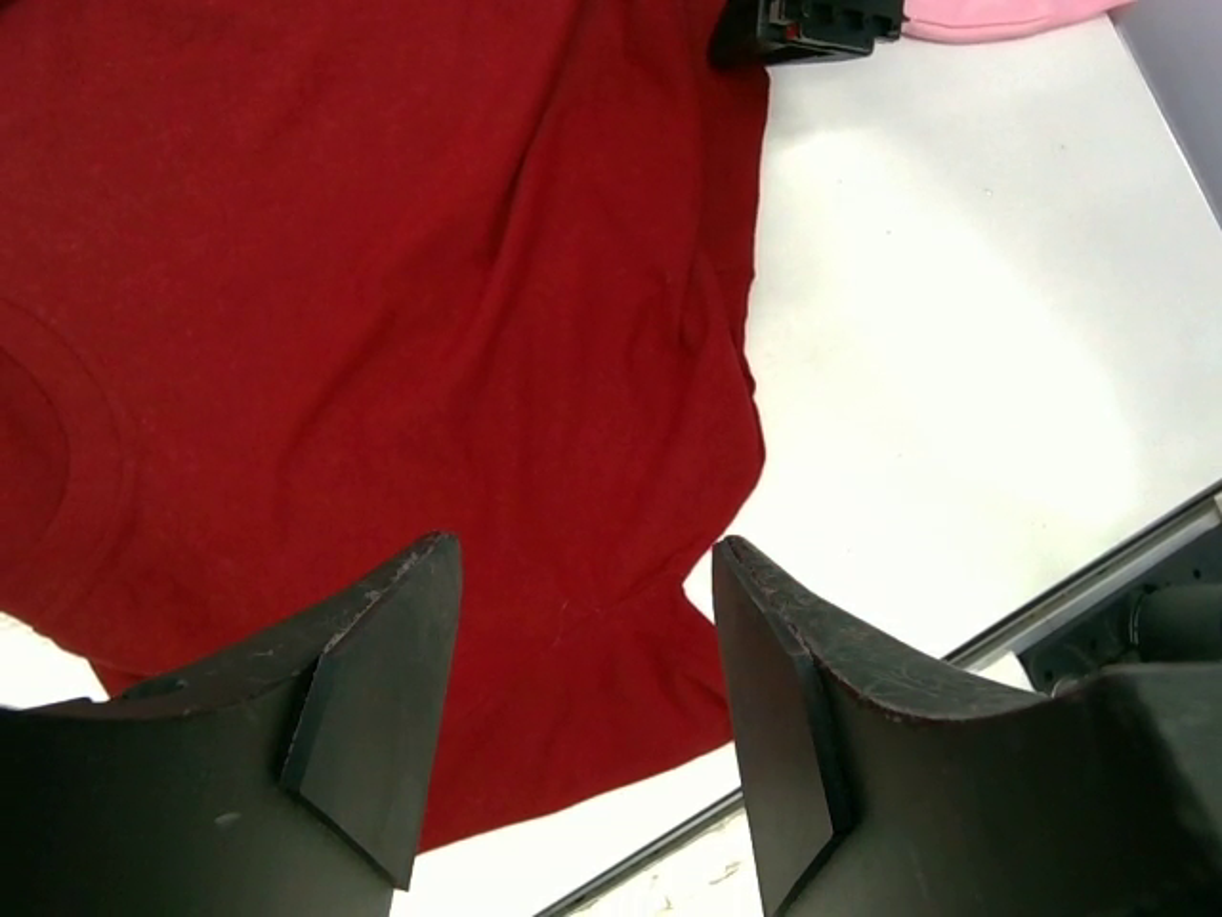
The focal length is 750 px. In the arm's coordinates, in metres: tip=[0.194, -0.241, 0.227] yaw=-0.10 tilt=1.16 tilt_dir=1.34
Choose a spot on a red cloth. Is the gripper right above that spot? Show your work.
Red cloth: pixel (367, 276)
Spot straight below the gripper: (475, 613)
Offset right in the image ≈ -0.059 m
Offset up in the image ≈ 0.159 m
Image right, in the arm's axes = (cos(yaw), sin(yaw)) = (cos(-0.10), sin(-0.10)) = (0.995, -0.100)
Image up, in the arm's axes = (-sin(yaw), cos(yaw)) = (0.100, 0.995)
Move = offset right × image right + offset up × image up = -0.059 × (0.995, -0.100) + 0.159 × (0.100, 0.995) = (-0.043, 0.164) m
Goal = tip + move = (0.194, -0.241) + (-0.043, 0.164) = (0.151, -0.077) m
Distance to move = √((-0.043)² + 0.164²) = 0.170 m
Lined up (within 0.02 m)? 0.170 ≥ 0.02, so no
